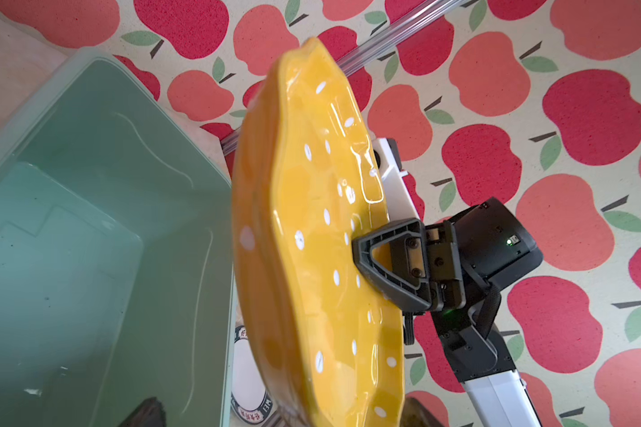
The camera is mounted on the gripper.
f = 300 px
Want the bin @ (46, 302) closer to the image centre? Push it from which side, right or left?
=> left
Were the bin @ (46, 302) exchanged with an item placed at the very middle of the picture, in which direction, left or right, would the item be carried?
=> left
